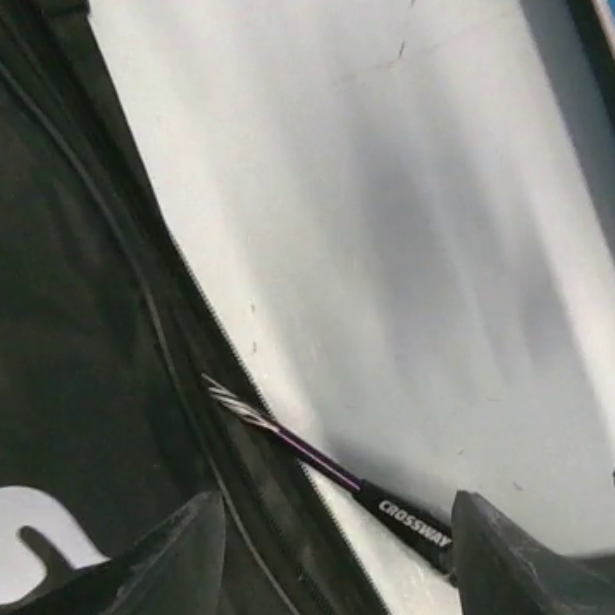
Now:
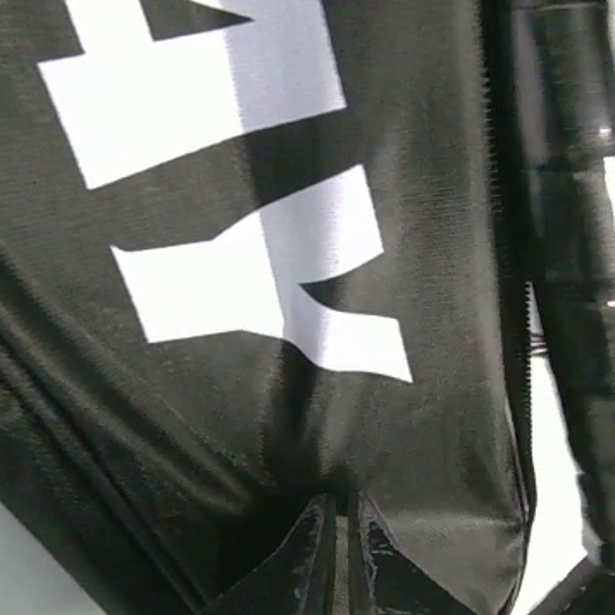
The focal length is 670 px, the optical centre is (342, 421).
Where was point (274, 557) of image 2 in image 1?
on the gripper
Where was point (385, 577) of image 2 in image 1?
on the gripper
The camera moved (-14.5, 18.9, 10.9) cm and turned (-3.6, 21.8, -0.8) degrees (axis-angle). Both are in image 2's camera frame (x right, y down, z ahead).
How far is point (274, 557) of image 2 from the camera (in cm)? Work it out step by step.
Same point in image 1: it moves with the camera, so can't triangulate
Depth ≈ 10.7 cm
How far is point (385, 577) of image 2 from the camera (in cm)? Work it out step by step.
Same point in image 1: it moves with the camera, so can't triangulate
Depth ≈ 9.7 cm
